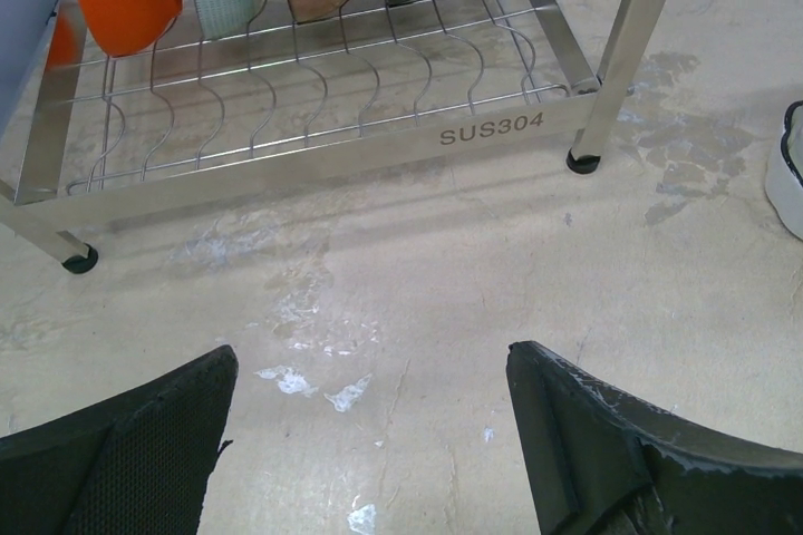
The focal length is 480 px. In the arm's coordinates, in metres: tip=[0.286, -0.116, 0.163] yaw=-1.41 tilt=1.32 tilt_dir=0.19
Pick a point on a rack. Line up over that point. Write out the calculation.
Rack: at (197, 122)
Spot straight below the gripper: (411, 436)
Offset right in the picture ≈ -0.181 m
Offset up in the picture ≈ 0.256 m
Picture right, in the arm's axes = (cos(yaw), sin(yaw)) = (cos(-1.41), sin(-1.41)) = (0.160, -0.987)
Picture up, in the arm's axes = (-sin(yaw), cos(yaw)) = (0.987, 0.160)
Move = offset right × picture right + offset up × picture up = -0.181 × (0.160, -0.987) + 0.256 × (0.987, 0.160) = (0.224, 0.220) m
Goal = tip + move = (0.286, -0.116) + (0.224, 0.220) = (0.510, 0.104) m
Distance to move = √(0.224² + 0.220²) = 0.314 m
Lined up before the move (within 0.02 m)? 0.314 ≥ 0.02, so no
